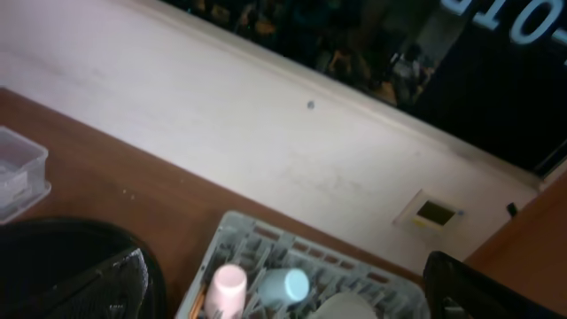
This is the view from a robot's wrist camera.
What's the spacing between the jaw tips and the pink cup at pixel <225, 299> (cm)? A rough figure will do. Digits only.

45

